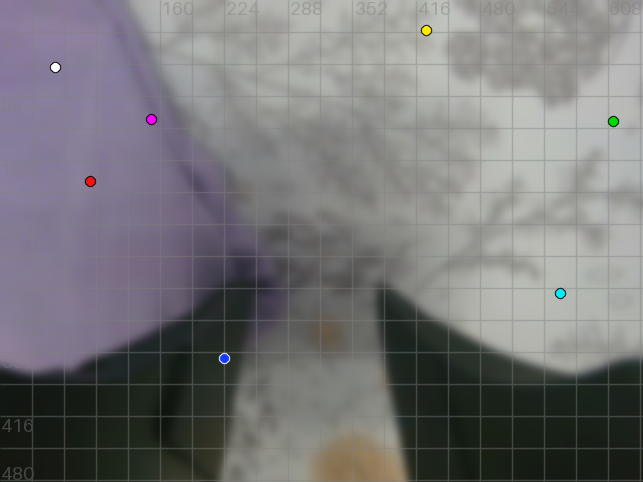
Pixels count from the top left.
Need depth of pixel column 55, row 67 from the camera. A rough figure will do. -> 160mm from the camera.
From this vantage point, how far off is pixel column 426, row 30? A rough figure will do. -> 136mm from the camera.
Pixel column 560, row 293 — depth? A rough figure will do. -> I'd say 144mm.
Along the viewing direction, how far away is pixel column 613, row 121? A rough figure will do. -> It's about 130mm away.
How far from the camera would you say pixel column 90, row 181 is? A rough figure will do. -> About 160mm.
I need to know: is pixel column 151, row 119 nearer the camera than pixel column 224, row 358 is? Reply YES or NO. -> NO.
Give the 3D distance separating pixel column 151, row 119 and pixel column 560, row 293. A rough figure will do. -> approx 168mm
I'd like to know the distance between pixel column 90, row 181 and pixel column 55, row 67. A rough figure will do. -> Best guess: 50mm.
